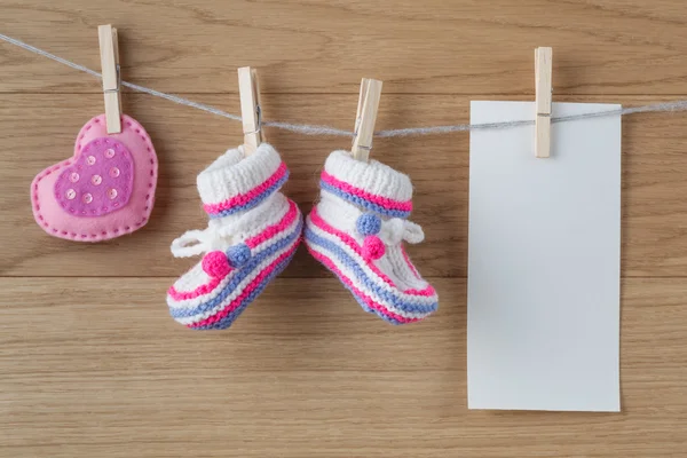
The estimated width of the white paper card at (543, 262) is 4.0 inches.
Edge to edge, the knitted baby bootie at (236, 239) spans 2.5 inches.
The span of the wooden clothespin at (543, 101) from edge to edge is 0.4 inches.
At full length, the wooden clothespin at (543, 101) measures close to 2.9 inches.
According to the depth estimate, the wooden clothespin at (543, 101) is 25.0 inches from the camera.
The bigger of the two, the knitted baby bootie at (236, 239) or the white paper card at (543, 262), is the white paper card.
